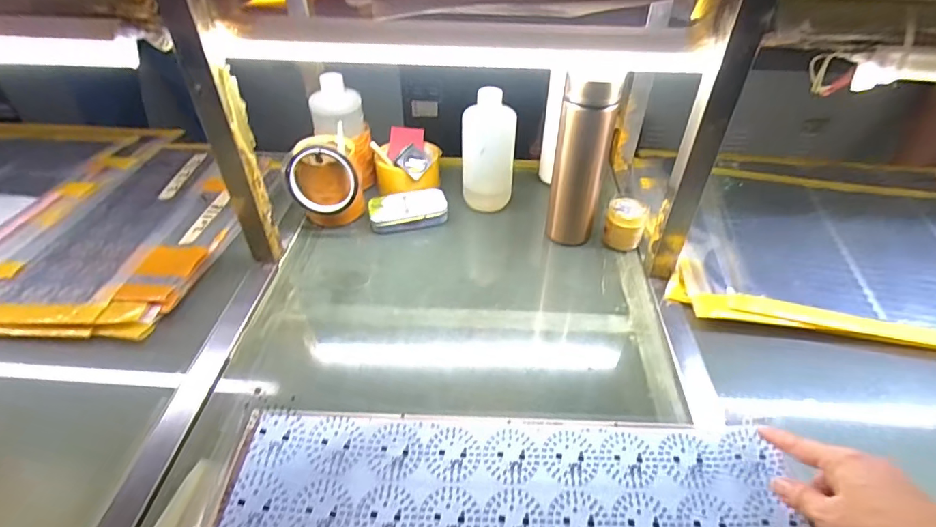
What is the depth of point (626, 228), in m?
0.616
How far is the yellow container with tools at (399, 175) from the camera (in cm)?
73.0
